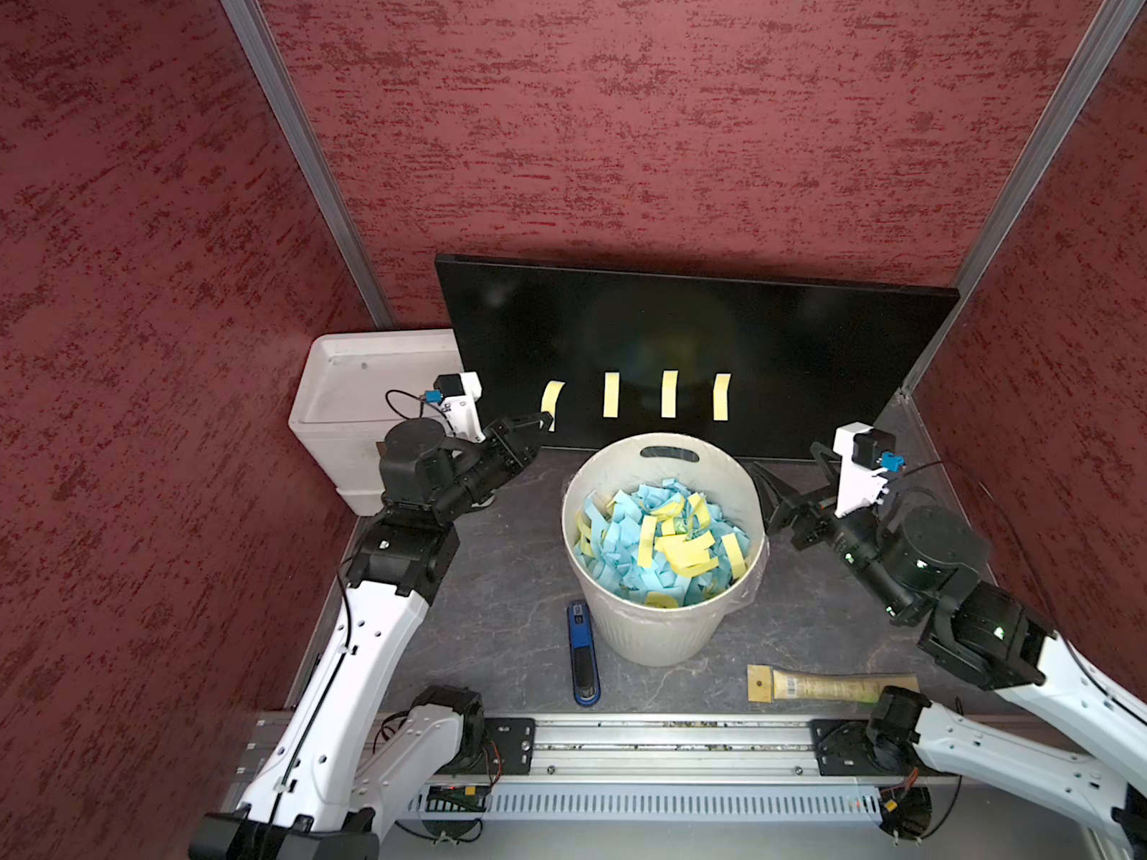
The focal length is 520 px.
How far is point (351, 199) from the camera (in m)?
0.937
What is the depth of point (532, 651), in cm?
84.2
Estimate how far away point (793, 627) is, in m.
0.873
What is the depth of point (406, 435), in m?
0.509
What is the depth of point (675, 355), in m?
0.943
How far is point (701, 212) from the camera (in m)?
0.944
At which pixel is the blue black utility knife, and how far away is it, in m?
(581, 632), 0.830 m
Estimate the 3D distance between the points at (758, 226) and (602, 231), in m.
0.291
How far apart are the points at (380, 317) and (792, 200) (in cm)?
85.9
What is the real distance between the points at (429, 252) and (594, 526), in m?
0.643
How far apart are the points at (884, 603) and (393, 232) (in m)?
1.007
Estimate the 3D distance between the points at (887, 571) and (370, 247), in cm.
103.5
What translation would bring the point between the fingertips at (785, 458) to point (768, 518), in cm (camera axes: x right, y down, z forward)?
-3.2, 6.3, -4.7
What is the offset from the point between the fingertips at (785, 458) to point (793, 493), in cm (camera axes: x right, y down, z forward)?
-1.5, 3.1, -8.5
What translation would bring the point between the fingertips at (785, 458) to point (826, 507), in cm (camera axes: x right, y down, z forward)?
1.5, 4.3, -9.3
